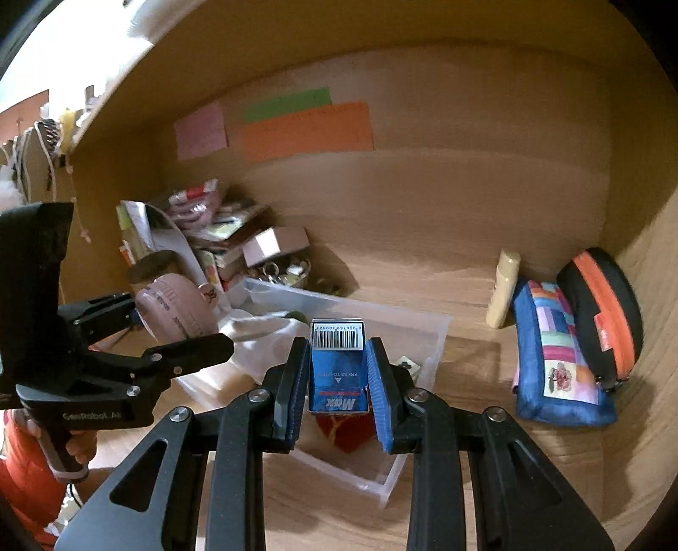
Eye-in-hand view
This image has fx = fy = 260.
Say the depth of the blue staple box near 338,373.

I'd say 4.4 in.

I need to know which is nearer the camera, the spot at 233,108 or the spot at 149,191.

The spot at 233,108 is nearer.

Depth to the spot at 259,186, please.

Approximately 14.9 in.

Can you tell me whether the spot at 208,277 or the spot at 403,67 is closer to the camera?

The spot at 403,67 is nearer.

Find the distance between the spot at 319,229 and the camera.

It's roughly 14.9 in from the lens.

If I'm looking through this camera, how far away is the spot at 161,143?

Maybe 16.0 in.

